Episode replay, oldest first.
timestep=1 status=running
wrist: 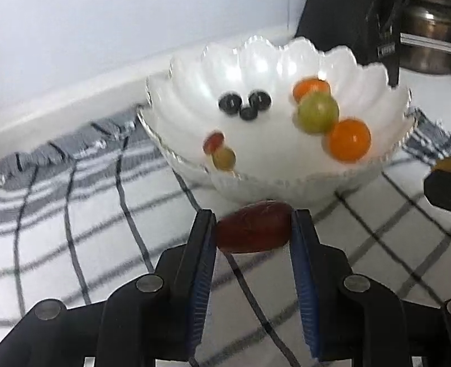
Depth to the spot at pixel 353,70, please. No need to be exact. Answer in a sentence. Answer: It's roughly 39 cm from the lens.
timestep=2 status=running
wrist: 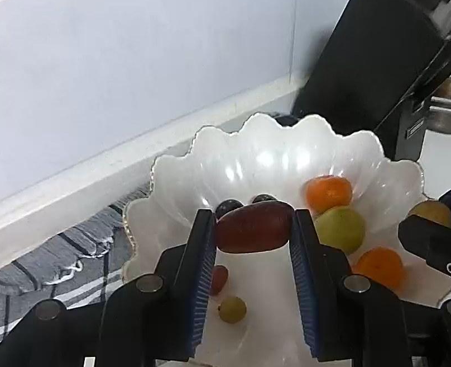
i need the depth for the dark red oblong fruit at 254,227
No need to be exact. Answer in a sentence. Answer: Its depth is about 12 cm.
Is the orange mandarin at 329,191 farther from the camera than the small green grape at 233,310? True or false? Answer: true
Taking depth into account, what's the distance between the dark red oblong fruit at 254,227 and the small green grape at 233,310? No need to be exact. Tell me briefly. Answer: approx 17 cm
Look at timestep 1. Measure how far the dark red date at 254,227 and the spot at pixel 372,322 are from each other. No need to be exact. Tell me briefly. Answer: 6 cm
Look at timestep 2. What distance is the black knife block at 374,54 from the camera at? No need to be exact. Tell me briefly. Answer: Around 30 cm.
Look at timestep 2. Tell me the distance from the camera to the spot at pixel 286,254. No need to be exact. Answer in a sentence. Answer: Its depth is about 32 cm.
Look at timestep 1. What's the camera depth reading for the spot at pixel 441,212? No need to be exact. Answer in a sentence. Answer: Its depth is about 29 cm.
